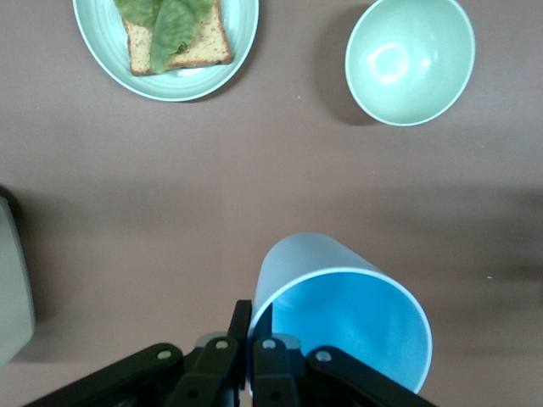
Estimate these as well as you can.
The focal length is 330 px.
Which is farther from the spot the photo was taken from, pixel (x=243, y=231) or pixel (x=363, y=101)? pixel (x=243, y=231)
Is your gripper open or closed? Closed on the cup's rim
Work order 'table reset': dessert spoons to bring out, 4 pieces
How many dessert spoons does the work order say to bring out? The work order says to bring out 4 dessert spoons.
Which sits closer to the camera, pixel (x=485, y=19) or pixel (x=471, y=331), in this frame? pixel (x=485, y=19)
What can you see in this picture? A black gripper is at the rim of a blue cup on a greyish-brown surface, with an empty green bowl, a plate holding bread and a green leaf, and part of a pale object at the left edge.
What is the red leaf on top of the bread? The leaf on the bread is green, not red, and looks like lettuce or spinach.
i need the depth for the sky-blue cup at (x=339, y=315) 19.6cm
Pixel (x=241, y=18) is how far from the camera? 37.1cm
